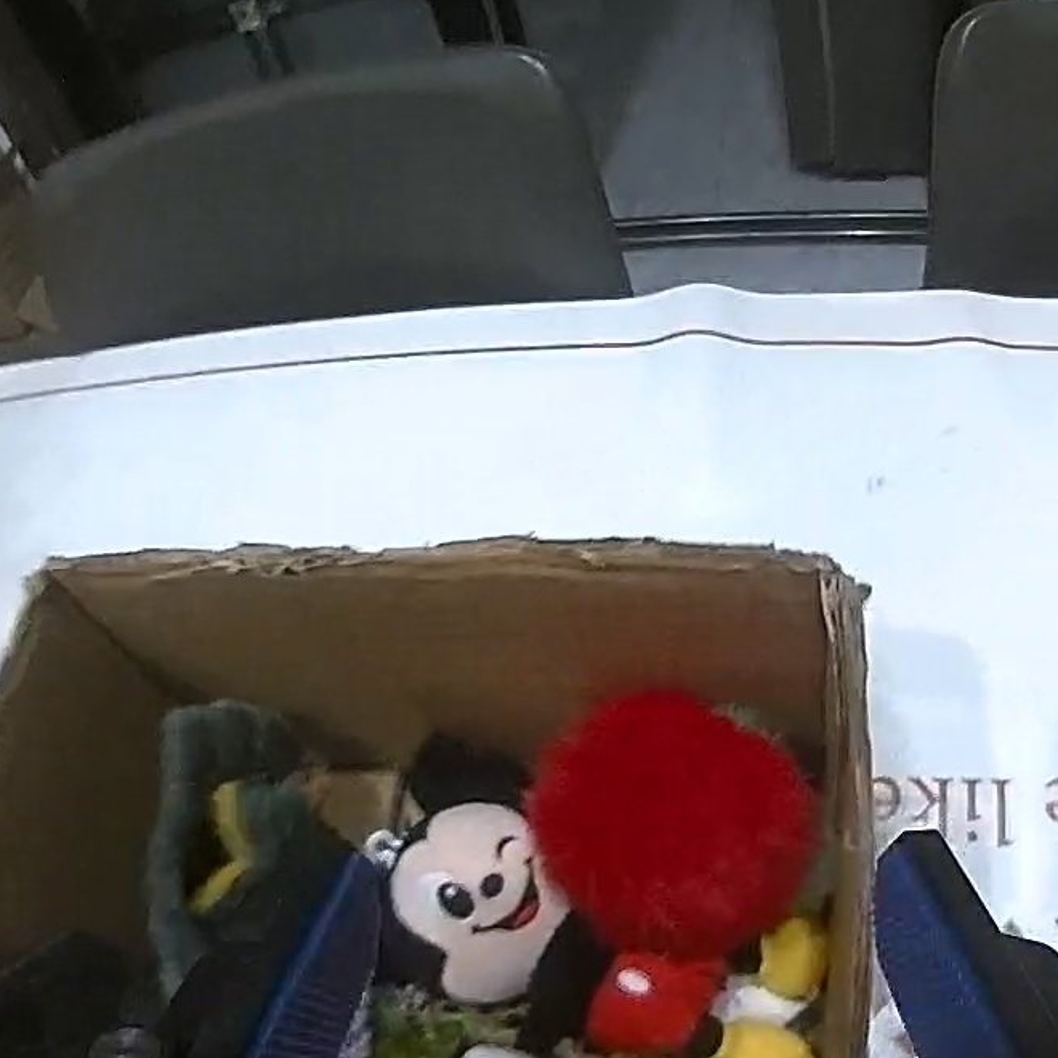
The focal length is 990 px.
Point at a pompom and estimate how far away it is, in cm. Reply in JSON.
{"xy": [672, 819], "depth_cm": 24.9}
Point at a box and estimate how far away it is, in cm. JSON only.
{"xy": [476, 638], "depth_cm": 26.1}
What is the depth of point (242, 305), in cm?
53.4
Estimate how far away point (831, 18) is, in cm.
129.8
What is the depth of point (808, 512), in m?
0.399
